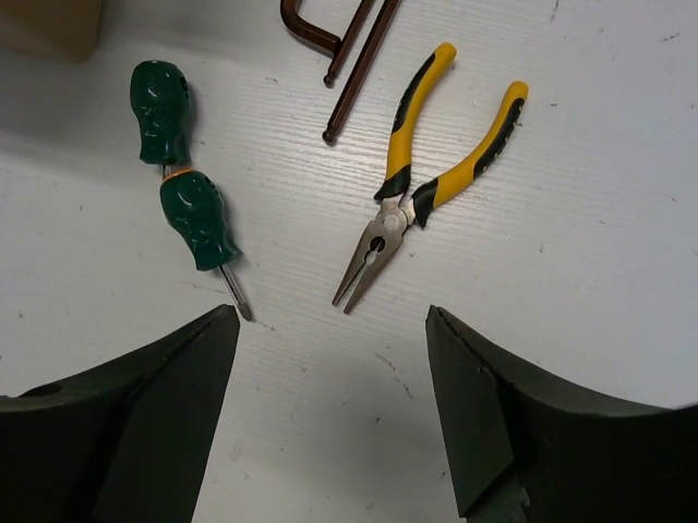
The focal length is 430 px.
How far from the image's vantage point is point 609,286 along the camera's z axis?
24.4 cm

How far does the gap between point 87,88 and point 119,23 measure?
4.8 centimetres

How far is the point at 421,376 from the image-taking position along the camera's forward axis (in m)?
0.259

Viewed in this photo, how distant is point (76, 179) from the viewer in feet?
0.949

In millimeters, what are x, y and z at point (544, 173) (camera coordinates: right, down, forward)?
(114, -55, 247)

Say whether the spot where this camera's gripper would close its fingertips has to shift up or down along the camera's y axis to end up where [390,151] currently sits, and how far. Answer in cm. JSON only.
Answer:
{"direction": "up", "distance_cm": 8.4}

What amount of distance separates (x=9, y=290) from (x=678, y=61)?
44.9 centimetres

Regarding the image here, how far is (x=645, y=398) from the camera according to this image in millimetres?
242

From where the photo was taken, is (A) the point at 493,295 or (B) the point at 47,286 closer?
(A) the point at 493,295

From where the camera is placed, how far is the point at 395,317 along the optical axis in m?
0.261

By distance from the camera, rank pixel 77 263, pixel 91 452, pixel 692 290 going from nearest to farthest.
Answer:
pixel 91 452 < pixel 692 290 < pixel 77 263

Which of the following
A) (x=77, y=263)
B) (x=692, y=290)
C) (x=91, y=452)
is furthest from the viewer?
(x=77, y=263)

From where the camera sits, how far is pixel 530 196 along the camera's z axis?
0.249 meters

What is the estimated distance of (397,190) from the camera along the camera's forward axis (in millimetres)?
247

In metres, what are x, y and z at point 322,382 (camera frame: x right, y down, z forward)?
(-0.017, 0.072, 0.268)

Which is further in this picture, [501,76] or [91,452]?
[501,76]

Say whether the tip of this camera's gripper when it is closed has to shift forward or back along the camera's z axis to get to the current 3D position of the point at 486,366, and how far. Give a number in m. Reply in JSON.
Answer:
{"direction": "back", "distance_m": 0.058}

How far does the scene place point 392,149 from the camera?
248 millimetres

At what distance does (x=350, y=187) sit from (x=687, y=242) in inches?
7.66

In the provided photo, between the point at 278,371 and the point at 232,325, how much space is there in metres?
0.134

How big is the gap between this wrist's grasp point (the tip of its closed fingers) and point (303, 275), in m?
0.122

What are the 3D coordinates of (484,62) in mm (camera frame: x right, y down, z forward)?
(80, -122, 251)

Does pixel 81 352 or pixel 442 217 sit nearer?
pixel 442 217

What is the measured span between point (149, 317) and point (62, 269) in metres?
0.073

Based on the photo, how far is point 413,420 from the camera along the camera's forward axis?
261mm

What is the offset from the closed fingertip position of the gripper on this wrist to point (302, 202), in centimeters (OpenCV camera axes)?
(-2.3, -5.8, 11.8)

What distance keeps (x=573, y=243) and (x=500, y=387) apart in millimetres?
197
